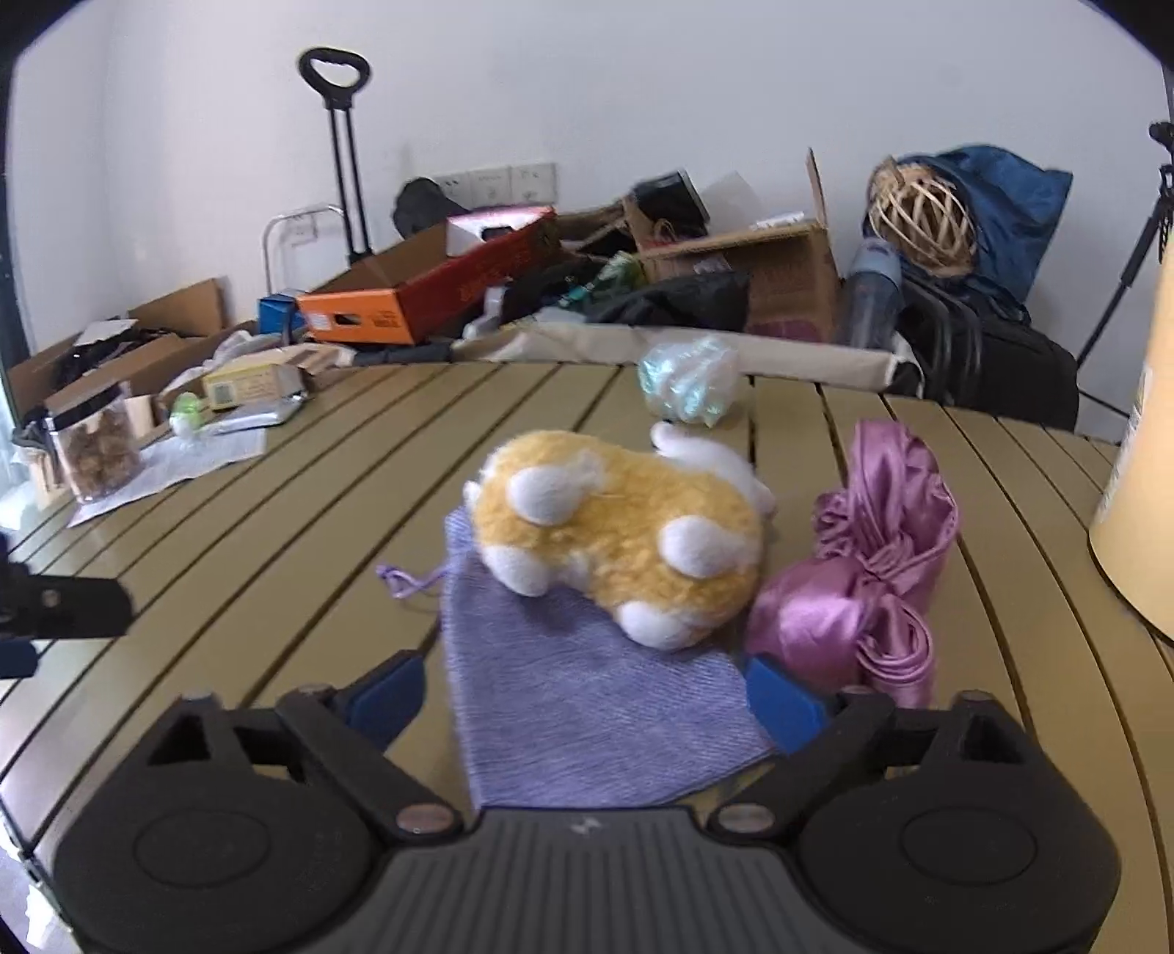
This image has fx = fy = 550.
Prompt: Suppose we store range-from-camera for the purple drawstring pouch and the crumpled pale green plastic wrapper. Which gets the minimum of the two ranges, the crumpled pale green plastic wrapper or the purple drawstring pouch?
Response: the purple drawstring pouch

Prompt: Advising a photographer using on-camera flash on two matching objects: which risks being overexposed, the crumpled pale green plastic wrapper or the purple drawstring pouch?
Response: the purple drawstring pouch

